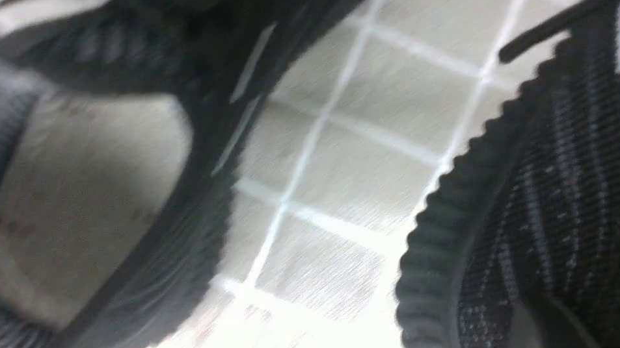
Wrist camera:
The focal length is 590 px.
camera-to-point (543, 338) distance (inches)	3.8
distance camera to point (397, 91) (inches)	8.7
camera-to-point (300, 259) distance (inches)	8.7
